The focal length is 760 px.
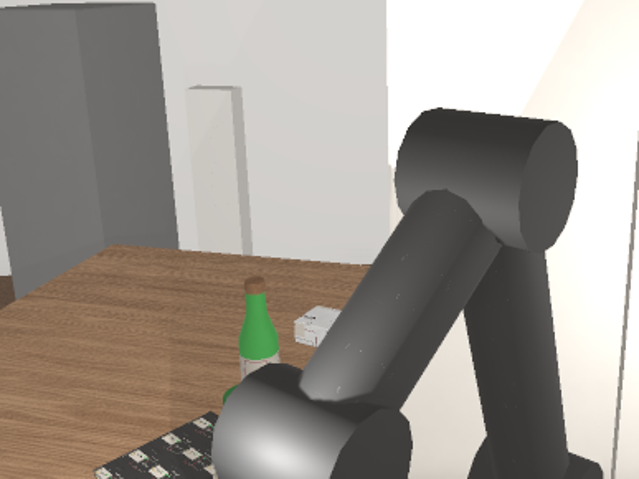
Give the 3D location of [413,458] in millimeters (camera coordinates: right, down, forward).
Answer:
(126, 290, 1020)

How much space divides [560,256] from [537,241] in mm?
360

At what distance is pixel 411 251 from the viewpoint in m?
0.566

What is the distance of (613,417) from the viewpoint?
97.3 centimetres

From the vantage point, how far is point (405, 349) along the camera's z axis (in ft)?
1.826

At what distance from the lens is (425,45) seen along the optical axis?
835 millimetres

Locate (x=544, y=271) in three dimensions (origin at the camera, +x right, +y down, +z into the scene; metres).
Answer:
(0.190, 0.028, 0.631)

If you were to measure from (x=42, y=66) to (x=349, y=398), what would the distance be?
6.036 ft

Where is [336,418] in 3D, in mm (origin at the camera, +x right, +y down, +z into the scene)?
(12, 124, 537)

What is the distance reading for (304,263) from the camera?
1.836m

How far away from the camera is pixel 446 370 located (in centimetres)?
97.2

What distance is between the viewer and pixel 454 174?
0.566 metres

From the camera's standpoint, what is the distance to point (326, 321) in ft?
4.719

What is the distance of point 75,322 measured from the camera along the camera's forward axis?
5.222 feet
